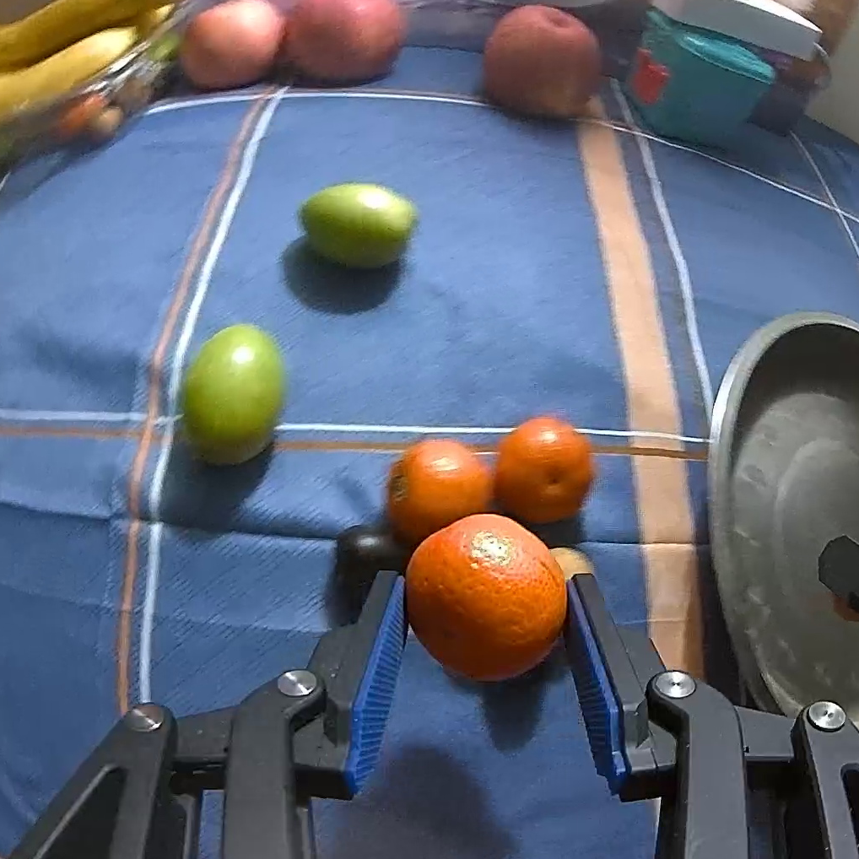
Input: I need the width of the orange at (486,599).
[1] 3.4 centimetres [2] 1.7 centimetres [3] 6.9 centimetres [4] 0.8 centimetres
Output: 1
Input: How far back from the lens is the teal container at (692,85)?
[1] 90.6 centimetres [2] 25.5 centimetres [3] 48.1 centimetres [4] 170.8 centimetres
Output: 2
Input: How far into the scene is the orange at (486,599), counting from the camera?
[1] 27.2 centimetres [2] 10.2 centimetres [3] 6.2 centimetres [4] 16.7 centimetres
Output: 2
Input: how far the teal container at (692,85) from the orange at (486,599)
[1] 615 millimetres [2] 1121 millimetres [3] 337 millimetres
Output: 3
